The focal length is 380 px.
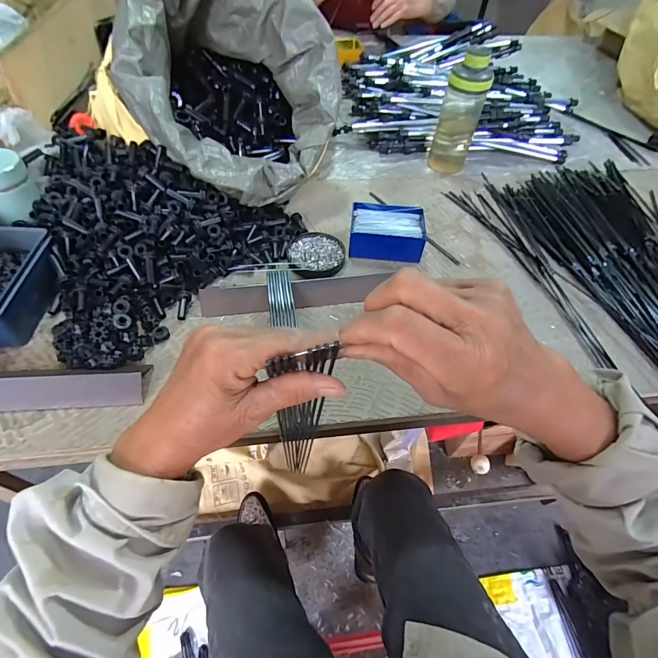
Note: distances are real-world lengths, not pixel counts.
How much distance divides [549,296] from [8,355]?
702 millimetres

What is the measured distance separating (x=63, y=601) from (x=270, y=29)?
707 mm

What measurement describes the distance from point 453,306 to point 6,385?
463 mm

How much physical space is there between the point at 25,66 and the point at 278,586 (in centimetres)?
89.6

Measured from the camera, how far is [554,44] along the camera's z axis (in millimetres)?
1291

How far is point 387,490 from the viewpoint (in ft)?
1.924

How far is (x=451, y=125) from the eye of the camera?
0.708 meters

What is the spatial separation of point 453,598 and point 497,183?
687 mm

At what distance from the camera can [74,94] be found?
79.7 cm

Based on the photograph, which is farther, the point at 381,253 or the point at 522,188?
the point at 522,188

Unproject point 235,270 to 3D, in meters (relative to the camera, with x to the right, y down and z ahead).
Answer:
(-0.134, -0.084, 0.547)

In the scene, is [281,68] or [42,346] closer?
[42,346]

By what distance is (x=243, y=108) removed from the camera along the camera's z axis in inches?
25.94

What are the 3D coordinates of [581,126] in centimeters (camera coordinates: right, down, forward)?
(59.3, -47.5, 89.6)

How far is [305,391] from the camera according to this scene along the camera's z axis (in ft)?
0.698

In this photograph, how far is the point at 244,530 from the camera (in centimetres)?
55.5

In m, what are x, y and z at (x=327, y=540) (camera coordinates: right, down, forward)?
(-0.005, 0.586, 1.059)

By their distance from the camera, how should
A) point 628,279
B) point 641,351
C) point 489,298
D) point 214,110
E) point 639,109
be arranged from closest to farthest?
1. point 489,298
2. point 641,351
3. point 628,279
4. point 214,110
5. point 639,109

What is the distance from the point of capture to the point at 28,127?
603 millimetres

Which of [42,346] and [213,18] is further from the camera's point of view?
[213,18]

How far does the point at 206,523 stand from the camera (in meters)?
0.966

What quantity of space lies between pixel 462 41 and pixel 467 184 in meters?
0.485

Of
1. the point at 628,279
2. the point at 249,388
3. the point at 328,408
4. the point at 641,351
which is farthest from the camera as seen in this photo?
the point at 628,279
